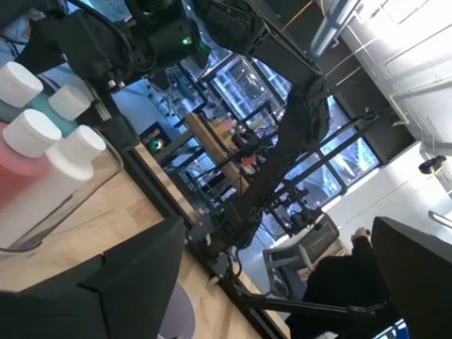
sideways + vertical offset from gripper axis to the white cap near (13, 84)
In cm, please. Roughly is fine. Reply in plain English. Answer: In the tool frame, pointing the fingers straight at the white cap near (13, 84) calls for a shift of 19cm to the left and 4cm up.
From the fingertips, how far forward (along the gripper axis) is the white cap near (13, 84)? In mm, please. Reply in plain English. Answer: Along the tool axis, the white cap near (13, 84) sits beyond the tool tip by 135mm.
